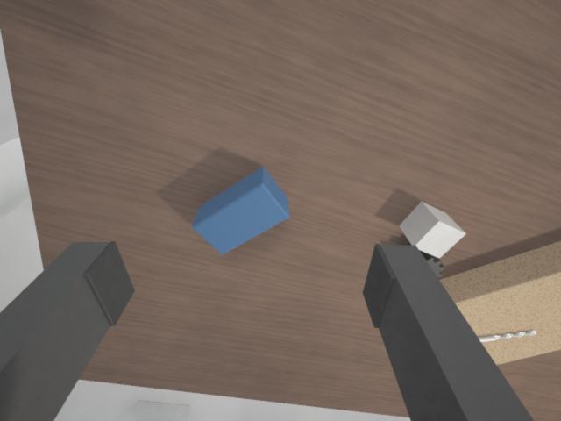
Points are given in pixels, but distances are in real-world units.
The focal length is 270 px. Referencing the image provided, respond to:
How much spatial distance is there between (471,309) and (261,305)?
20.4 centimetres

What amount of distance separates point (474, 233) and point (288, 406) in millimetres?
2246

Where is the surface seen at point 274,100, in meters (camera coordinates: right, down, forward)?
(-0.004, -0.071, 0.174)

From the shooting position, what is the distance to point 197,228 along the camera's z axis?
7.57 inches

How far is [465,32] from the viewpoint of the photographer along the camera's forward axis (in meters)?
0.156

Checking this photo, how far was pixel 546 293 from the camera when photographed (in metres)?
0.245

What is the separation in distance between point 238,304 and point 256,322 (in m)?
0.036

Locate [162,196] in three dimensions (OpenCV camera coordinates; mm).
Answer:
(-92, -11, 210)

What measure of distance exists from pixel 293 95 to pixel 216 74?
0.160 feet

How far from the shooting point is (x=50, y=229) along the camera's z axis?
0.224 m

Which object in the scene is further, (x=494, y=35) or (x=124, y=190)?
(x=124, y=190)

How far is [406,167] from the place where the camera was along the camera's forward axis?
0.666 feet

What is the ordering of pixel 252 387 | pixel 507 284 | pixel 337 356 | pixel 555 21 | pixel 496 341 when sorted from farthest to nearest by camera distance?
pixel 252 387
pixel 337 356
pixel 496 341
pixel 507 284
pixel 555 21

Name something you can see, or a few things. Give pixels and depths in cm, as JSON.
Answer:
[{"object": "block", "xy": [431, 230], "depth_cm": 20.2}, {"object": "box", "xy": [513, 303], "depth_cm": 25.2}]

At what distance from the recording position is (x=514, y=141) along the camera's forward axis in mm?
195

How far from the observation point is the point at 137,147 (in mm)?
188

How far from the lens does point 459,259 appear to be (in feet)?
0.850

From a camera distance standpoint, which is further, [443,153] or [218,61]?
[443,153]
